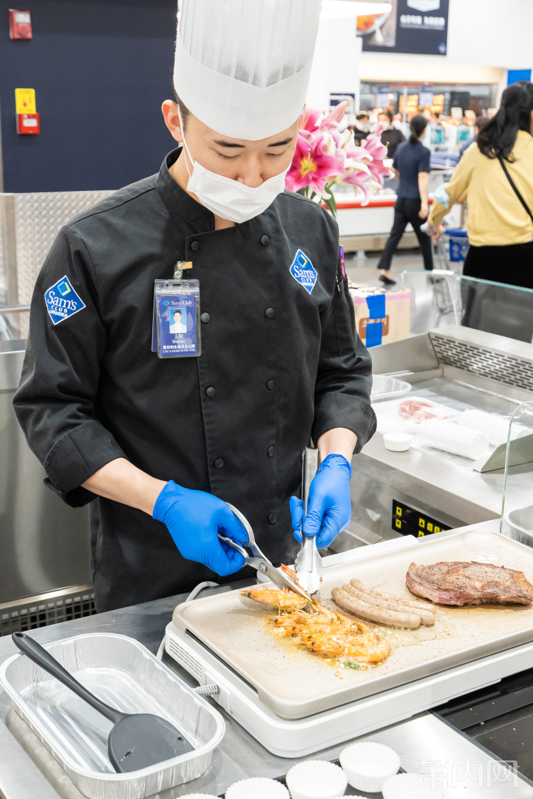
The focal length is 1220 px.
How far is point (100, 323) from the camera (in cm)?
188.0
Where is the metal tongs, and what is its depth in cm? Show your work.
Location: (309, 542)
Endpoints: (307, 447), (310, 593)
Size in the image = √((310 - 307)² + (593 - 447)²) = 146 px
Physical size ≈ 22.6 cm
Depth = focal length × physical size / size in the image = 1220 × 22.6 / 146 = 188.8 cm
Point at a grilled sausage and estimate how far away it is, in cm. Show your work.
Location: (391, 605)
Endpoints: (342, 587), (435, 619)
Size in the image = √((435 - 342)² + (619 - 587)²) = 98 px
Physical size ≈ 14.4 cm
Depth = focal length × physical size / size in the image = 1220 × 14.4 / 98 = 179.3 cm
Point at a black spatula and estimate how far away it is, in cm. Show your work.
Location: (125, 729)
Endpoints: (12, 636), (169, 759)
Size in the image = √((169 - 12)² + (759 - 636)²) = 199 px
Physical size ≈ 25.6 cm
Depth = focal length × physical size / size in the image = 1220 × 25.6 / 199 = 156.9 cm
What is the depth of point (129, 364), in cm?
190.3
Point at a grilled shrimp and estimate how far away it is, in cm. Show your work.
Location: (333, 636)
Endpoints: (272, 621), (389, 651)
Size in the image = √((389 - 272)² + (651 - 621)²) = 121 px
Physical size ≈ 17.2 cm
Depth = focal length × physical size / size in the image = 1220 × 17.2 / 121 = 173.4 cm
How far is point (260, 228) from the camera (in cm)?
199.1
